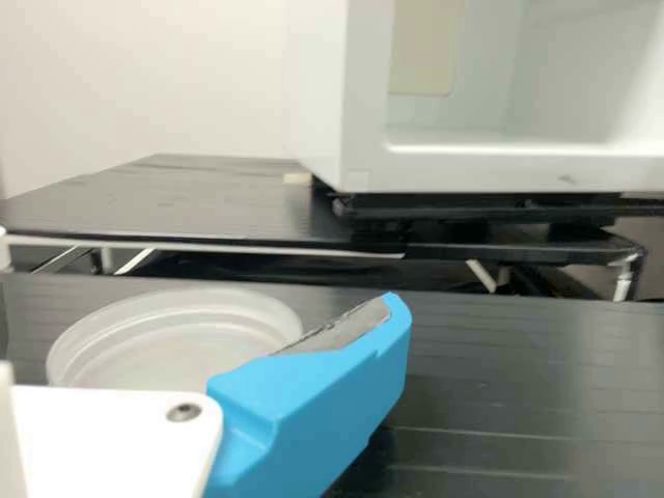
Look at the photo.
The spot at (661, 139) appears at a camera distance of 0.415 m.
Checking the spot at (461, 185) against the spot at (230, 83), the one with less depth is the spot at (461, 185).
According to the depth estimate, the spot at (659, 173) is 0.388 m from the camera.
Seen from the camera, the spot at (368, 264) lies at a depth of 0.382 m.
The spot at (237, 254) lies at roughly 0.382 m from the camera.
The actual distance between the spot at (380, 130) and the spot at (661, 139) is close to 0.266 m.
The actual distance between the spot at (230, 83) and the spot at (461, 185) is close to 0.608 m.
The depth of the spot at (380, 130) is 0.345 m.
